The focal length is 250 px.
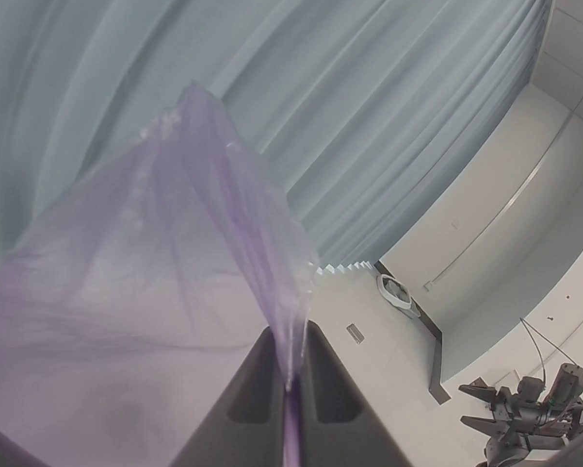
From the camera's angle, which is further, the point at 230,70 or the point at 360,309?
the point at 360,309

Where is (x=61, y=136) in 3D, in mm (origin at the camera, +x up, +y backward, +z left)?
(129, -264, 338)

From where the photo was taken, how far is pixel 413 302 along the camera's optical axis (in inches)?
95.37

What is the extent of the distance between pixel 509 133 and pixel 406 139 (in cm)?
211.9

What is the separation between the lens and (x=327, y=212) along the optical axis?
3.646 feet

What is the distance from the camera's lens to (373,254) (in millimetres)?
2348

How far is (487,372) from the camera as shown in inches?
50.38

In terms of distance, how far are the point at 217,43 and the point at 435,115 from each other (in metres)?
1.120

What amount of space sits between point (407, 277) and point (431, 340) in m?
0.690

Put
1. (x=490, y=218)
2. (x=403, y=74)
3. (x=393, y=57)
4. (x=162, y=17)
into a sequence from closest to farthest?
1. (x=162, y=17)
2. (x=393, y=57)
3. (x=403, y=74)
4. (x=490, y=218)

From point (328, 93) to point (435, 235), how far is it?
92.08 inches

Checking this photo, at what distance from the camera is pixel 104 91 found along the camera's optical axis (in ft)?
1.070

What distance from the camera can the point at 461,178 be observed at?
90.26 inches

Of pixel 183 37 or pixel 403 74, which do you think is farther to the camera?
pixel 403 74

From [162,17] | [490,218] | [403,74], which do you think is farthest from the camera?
[490,218]

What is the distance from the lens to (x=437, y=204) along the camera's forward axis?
2.429 metres

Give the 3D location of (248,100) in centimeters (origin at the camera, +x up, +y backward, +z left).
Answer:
(29.3, -50.4, 9.6)

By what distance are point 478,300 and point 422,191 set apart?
4.500 ft

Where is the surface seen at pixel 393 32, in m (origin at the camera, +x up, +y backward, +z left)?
(0.545, -0.531, -0.293)

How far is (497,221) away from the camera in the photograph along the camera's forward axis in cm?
211.0

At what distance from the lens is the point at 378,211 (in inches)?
60.60

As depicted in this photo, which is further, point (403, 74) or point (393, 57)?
point (403, 74)

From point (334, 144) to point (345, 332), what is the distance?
103.2 centimetres
